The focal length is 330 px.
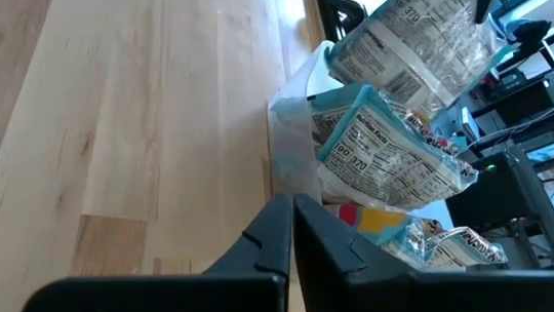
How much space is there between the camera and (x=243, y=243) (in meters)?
0.070

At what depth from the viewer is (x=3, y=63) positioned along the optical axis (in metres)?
0.187

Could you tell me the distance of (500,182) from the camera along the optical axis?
95.37 inches

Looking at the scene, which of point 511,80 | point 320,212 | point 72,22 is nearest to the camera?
point 320,212

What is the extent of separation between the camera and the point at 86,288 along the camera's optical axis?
0.113 ft

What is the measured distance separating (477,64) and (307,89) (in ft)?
0.449

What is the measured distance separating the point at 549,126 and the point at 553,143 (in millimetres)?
137

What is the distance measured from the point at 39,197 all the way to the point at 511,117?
4070mm

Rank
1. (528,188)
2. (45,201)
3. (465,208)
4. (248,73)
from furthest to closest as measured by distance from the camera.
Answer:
(465,208), (528,188), (248,73), (45,201)

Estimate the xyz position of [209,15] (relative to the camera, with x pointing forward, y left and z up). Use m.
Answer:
(0.332, 0.068, 0.142)

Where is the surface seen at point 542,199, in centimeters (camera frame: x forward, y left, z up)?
(229.1, -178.4, -29.3)

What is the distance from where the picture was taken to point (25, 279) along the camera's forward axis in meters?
0.155

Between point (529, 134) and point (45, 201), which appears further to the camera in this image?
point (529, 134)

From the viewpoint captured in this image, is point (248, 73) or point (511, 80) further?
point (511, 80)

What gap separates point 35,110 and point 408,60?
0.255 metres

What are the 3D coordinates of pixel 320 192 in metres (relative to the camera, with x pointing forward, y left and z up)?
(0.240, -0.031, -0.026)

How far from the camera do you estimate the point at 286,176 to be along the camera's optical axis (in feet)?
0.899

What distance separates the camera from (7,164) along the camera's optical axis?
6.63 inches

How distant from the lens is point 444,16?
0.247 metres

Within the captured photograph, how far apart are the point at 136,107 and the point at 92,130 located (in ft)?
0.123

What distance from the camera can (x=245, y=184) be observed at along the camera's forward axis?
27.0 cm

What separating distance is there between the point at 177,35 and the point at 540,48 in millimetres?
4653

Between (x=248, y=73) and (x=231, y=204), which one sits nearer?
(x=231, y=204)
